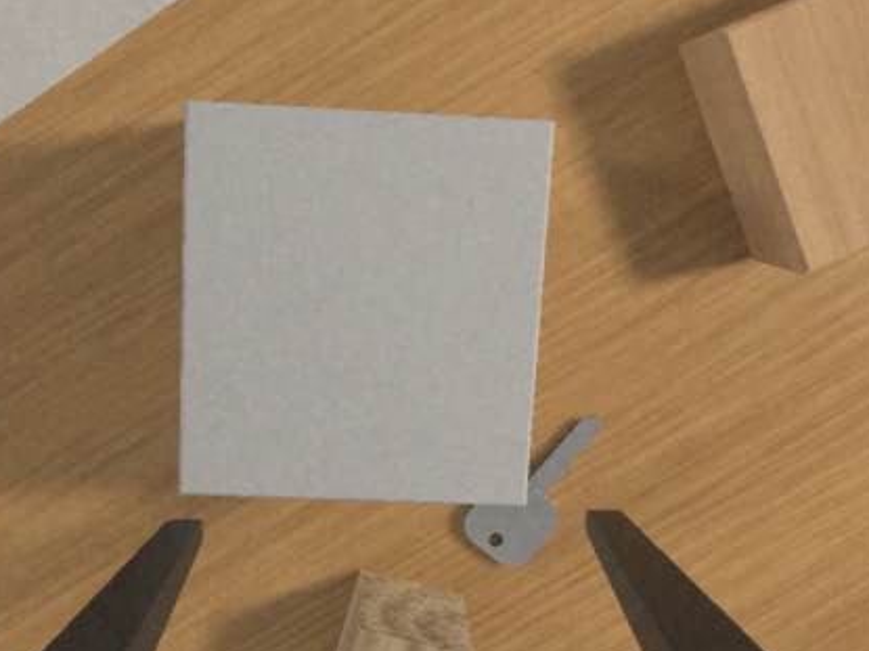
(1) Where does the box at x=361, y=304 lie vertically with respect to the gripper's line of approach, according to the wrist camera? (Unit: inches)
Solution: up by 1.6 in
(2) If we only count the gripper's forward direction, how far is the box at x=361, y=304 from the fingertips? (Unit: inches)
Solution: 0.4 in
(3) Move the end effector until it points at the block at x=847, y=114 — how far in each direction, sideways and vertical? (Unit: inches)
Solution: right by 4.0 in, up by 3.1 in
